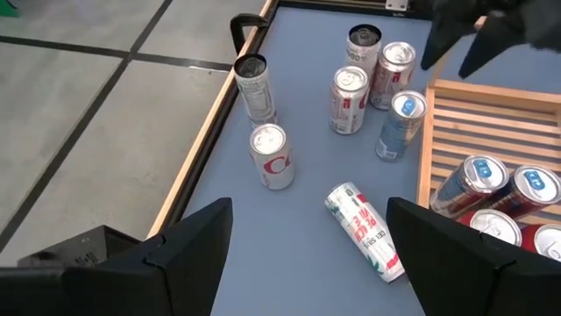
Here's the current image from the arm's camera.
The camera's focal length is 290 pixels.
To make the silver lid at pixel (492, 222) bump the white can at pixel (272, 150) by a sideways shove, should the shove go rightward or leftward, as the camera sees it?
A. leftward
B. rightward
A
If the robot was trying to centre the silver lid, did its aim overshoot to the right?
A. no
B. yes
A
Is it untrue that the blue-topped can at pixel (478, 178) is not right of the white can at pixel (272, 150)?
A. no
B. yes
B
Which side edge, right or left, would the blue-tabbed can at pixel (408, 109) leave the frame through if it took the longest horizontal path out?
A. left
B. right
A
